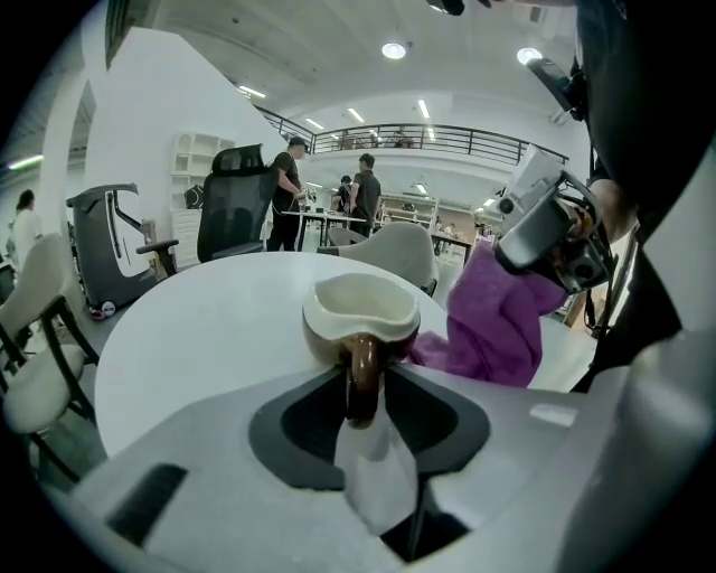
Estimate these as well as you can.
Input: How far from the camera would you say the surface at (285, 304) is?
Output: 0.226m
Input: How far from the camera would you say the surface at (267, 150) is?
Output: 2.587m
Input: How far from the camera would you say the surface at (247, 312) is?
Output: 0.193m
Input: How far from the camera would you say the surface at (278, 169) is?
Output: 0.745m
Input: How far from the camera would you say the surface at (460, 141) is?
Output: 3.435m
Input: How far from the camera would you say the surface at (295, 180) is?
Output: 1.689m
